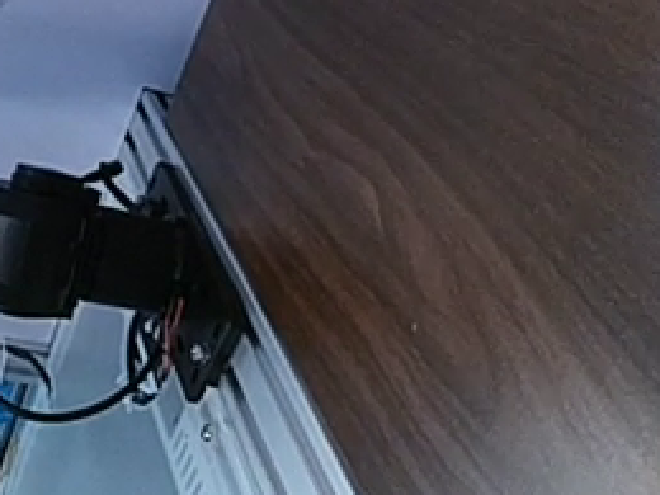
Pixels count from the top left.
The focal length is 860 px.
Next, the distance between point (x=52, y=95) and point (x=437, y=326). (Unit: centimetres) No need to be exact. Approx. 45 centimetres.
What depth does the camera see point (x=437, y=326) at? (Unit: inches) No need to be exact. Approx. 13 inches.
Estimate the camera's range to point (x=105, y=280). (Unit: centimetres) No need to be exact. Approx. 52 centimetres.
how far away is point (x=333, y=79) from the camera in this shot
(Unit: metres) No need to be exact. Approx. 0.45 metres.
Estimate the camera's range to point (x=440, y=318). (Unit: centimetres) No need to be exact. Approx. 34 centimetres.
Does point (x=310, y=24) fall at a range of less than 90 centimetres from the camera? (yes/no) Yes.
